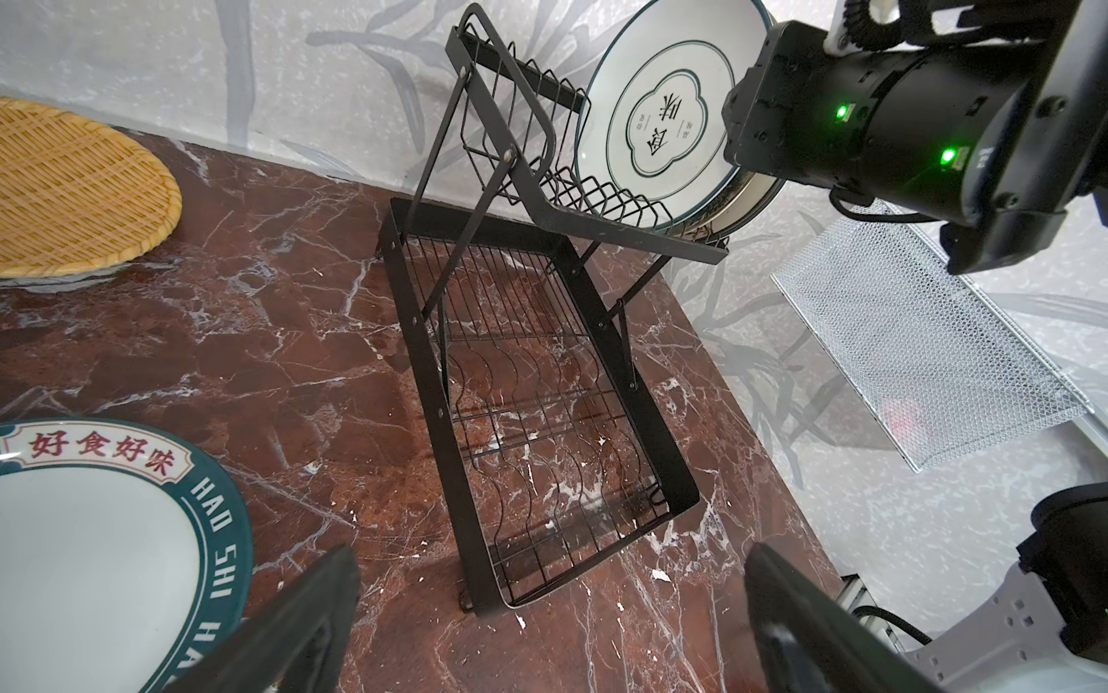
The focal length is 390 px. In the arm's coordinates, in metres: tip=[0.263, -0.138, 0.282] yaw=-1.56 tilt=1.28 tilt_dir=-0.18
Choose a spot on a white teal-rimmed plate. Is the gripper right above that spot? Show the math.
White teal-rimmed plate: at (124, 523)
Where the gripper would land: (338, 674)
Offset right in the image ≈ -0.151 m
Offset up in the image ≈ 0.064 m
Image right, in the arm's axes = (cos(yaw), sin(yaw)) = (cos(-1.56), sin(-1.56)) = (0.011, -1.000)
Image up, in the arm's axes = (-sin(yaw), cos(yaw)) = (1.000, 0.011)
Move = offset right * image right + offset up * image up = -0.151 * (0.011, -1.000) + 0.064 * (1.000, 0.011) = (0.062, 0.152) m
Goal = tip + move = (0.263, -0.138) + (0.062, 0.152) = (0.325, 0.014) m
Distance to move = sqrt(0.062^2 + 0.152^2) = 0.164 m
Lined up (within 0.02 m)? 0.164 >= 0.02, so no
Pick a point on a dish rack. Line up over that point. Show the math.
Dish rack: at (563, 470)
Where the gripper would land: (338, 674)
Offset right in the image ≈ 0.185 m
Offset up in the image ≈ 0.184 m
Image right, in the arm's axes = (cos(yaw), sin(yaw)) = (cos(-1.56), sin(-1.56)) = (0.011, -1.000)
Image up, in the arm's axes = (-sin(yaw), cos(yaw)) = (1.000, 0.011)
Move = offset right * image right + offset up * image up = 0.185 * (0.011, -1.000) + 0.184 * (1.000, 0.011) = (0.186, -0.183) m
Goal = tip + move = (0.263, -0.138) + (0.186, -0.183) = (0.449, -0.321) m
Distance to move = sqrt(0.186^2 + (-0.183)^2) = 0.261 m
Lined up before the move (within 0.02 m)? 0.261 >= 0.02, so no
